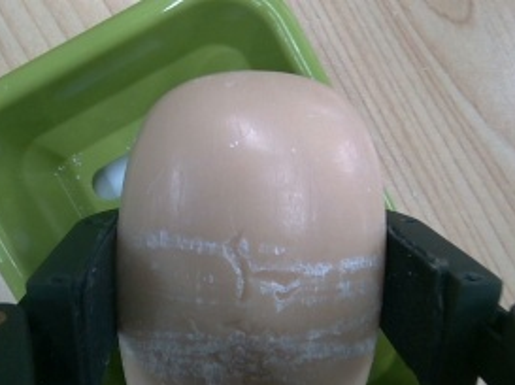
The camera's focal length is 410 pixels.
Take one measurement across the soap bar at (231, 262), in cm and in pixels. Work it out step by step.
Real span ≈ 5.1 cm
Opposite edges: (117, 262), (382, 262)
Apparent span = 382 - 117 = 265 px
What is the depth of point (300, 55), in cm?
9.5
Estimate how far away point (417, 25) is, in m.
0.138
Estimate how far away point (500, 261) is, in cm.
14.0
